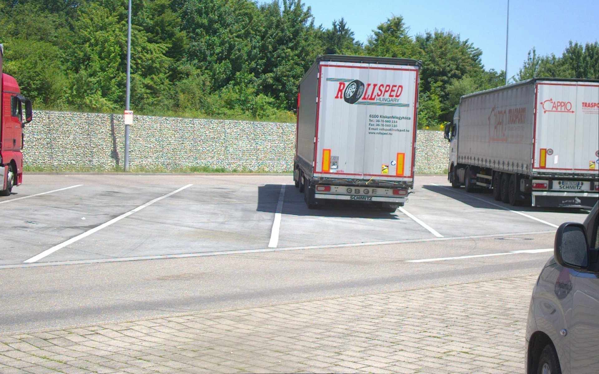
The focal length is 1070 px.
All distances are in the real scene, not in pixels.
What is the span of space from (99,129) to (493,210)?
2180 centimetres

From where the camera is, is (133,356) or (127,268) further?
(127,268)

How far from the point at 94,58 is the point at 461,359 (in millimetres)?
45960

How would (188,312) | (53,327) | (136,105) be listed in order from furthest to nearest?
1. (136,105)
2. (188,312)
3. (53,327)

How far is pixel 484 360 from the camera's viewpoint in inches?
306

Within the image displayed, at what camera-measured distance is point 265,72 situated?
60.1m

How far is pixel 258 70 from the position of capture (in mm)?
58910

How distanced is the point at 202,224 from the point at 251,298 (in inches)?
446

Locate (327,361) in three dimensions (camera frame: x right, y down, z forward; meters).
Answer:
(0.22, 1.28, 7.69)

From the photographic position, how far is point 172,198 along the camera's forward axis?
99.9ft

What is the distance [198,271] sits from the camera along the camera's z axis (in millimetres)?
14663

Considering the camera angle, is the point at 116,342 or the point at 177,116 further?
the point at 177,116

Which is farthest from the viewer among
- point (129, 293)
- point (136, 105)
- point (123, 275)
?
point (136, 105)

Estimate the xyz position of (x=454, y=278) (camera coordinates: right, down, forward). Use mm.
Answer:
(2045, 1233, 13942)

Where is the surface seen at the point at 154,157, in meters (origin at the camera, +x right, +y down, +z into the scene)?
(-6.65, -1.19, 49.60)

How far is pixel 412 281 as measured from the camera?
44.2 ft

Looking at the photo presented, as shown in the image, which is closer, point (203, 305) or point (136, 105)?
point (203, 305)

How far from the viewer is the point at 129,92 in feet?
169

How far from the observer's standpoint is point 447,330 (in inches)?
357

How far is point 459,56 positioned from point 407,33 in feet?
12.8

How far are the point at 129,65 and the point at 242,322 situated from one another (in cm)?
4413

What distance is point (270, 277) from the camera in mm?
13943

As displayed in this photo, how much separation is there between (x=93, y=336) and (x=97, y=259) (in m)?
8.31
